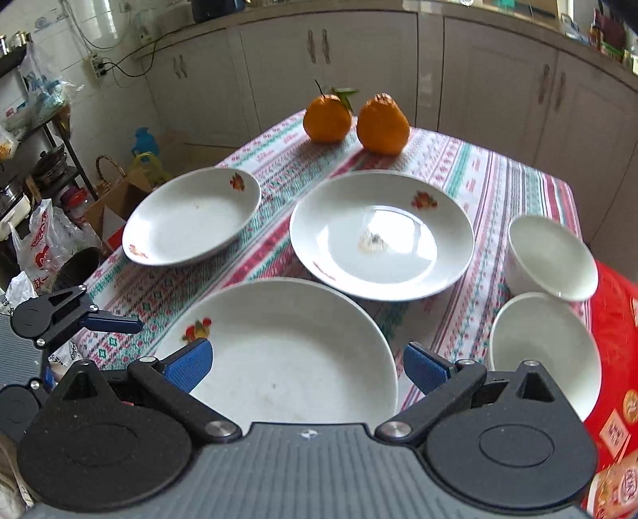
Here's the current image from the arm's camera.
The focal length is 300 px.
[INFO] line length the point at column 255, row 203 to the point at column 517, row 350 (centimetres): 30.2
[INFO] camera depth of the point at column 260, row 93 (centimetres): 115.8
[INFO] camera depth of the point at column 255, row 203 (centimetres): 32.6
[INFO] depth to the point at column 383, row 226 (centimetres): 32.0
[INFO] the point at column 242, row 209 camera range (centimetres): 36.0
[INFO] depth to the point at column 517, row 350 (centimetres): 19.5
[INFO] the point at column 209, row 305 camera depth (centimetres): 23.7
